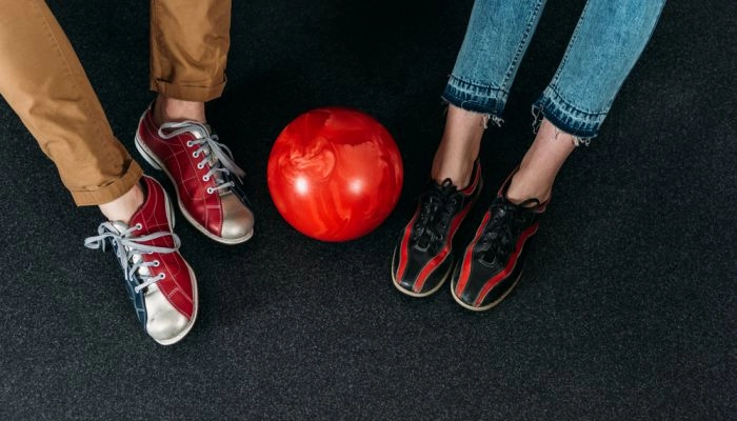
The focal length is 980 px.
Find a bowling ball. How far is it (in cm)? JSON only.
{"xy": [335, 174], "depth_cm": 151.3}
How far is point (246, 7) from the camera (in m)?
1.948
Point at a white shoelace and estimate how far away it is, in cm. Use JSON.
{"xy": [132, 251], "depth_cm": 160.1}
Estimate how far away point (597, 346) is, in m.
1.635
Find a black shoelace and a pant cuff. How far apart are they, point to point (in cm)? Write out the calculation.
Black shoelace: pixel (435, 215), depth ≈ 166.1 cm
Pant cuff: pixel (187, 91), depth ≈ 164.1 cm
Difference across the image ≈ 46.4 cm
Depth difference = 166.1 − 164.1 = 2.0 cm
Straight-line distance = √(difference across the image² + depth difference²) = √(46.4² + 2.0²) = 46.4 cm
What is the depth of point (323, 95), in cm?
186.1
